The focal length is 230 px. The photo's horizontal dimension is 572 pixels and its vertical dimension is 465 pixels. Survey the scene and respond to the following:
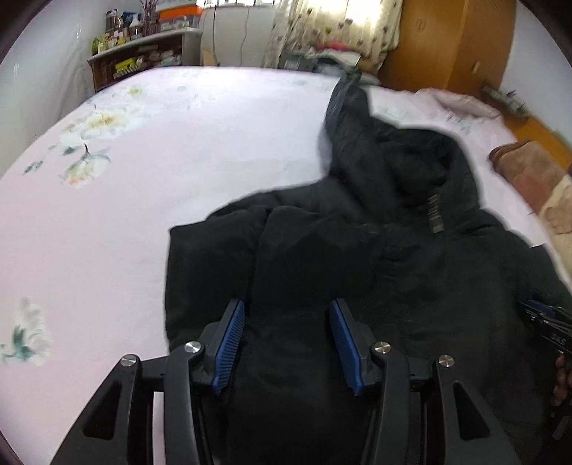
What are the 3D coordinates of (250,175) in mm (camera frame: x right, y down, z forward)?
(-39, -62, 239)

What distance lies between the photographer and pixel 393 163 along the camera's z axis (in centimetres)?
23.6

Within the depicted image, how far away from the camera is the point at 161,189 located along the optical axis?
0.200 metres

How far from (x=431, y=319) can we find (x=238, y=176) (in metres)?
0.219

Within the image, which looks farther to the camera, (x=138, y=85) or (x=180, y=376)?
(x=138, y=85)

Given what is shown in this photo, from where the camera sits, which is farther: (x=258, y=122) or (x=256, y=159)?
(x=258, y=122)

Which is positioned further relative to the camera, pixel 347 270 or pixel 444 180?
pixel 444 180

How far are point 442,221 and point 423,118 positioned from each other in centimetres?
67.3

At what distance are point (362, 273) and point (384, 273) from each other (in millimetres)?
21

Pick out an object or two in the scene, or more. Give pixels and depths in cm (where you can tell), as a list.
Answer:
- black puffer jacket [417,250]
- cluttered shelf [142,59]
- pink bed sheet [142,176]: 20.6 cm
- wooden wardrobe [454,37]

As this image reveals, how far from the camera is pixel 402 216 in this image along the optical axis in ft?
0.640

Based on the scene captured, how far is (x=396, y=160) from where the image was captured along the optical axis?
0.807ft

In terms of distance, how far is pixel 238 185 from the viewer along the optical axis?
0.739 feet

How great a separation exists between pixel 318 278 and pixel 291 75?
0.835 m

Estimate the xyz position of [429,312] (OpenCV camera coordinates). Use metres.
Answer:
(0.090, 0.049, 0.113)

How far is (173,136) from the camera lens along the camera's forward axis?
26.8 centimetres

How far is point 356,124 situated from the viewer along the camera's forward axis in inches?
9.22

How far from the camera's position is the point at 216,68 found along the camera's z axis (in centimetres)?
69.3
